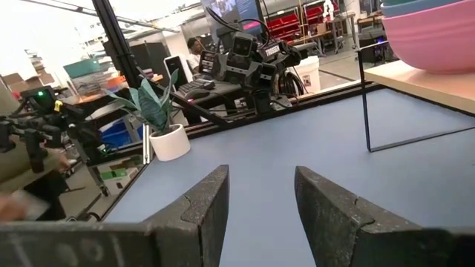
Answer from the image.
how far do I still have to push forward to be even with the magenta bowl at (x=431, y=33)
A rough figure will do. around 16 centimeters
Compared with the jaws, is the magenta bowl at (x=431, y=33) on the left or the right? right
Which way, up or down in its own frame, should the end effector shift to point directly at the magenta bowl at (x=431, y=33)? up
